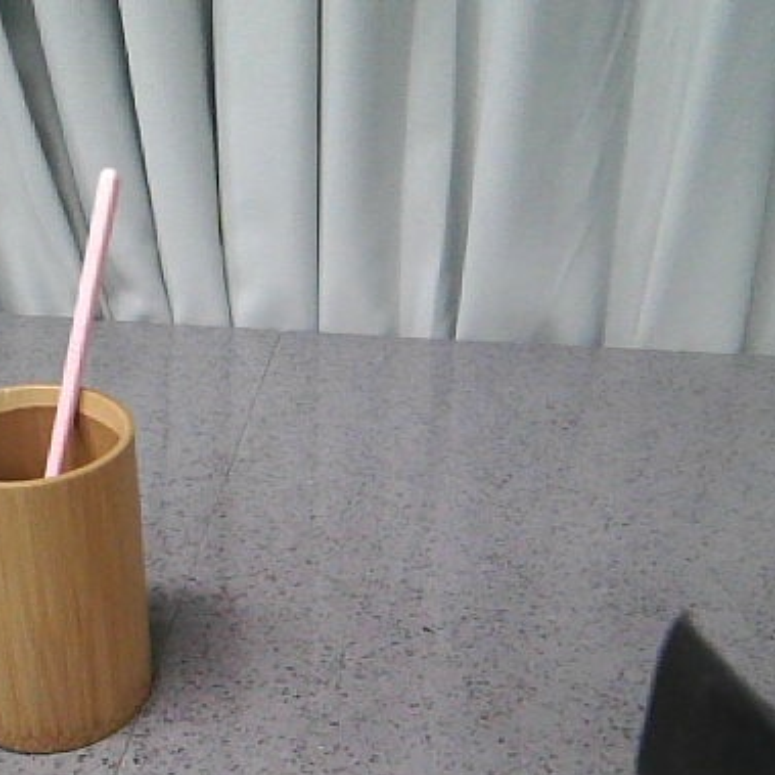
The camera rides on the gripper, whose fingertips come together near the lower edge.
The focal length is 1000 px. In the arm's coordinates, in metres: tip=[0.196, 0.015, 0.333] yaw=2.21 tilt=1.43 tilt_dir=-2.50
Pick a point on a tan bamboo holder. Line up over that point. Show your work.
Tan bamboo holder: pixel (39, 553)
Going straight down, the gripper lands: below the image
Offset right in the image ≈ -0.100 m
Offset up in the image ≈ 0.220 m
Image right, in the arm's axes = (cos(yaw), sin(yaw)) = (cos(2.21), sin(2.21)) = (-0.597, 0.803)
Image up, in the arm's axes = (-sin(yaw), cos(yaw)) = (-0.803, -0.597)
Move = offset right · image right + offset up · image up = -0.100 · (-0.597, 0.803) + 0.220 · (-0.803, -0.597) = (-0.117, -0.212) m
Goal = tip + move = (0.196, 0.015) + (-0.117, -0.212) = (0.079, -0.197) m
Length of the move = √((-0.117)² + (-0.212)²) = 0.242 m
Lined up already (within 0.02 m)? 0.242 ≥ 0.02, so no
